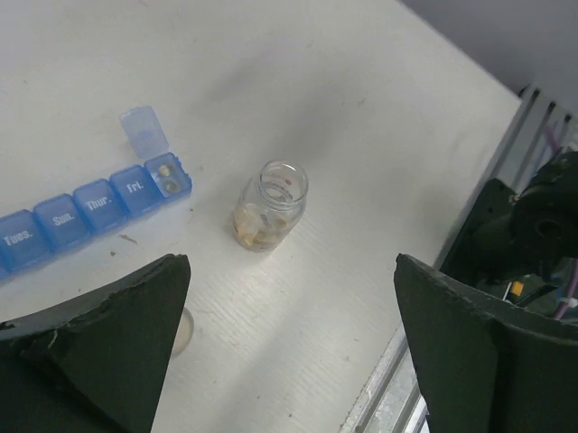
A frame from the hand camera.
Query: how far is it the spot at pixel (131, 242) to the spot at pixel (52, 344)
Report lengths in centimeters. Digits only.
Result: 23.8
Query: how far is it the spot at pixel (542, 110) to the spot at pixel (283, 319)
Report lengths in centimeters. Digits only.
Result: 49.1
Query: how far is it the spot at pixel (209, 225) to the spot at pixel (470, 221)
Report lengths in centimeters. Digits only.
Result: 28.0
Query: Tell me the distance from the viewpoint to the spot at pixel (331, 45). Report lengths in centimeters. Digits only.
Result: 43.4
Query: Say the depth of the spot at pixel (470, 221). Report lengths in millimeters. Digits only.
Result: 388
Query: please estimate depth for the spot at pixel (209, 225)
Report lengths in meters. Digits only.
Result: 0.314
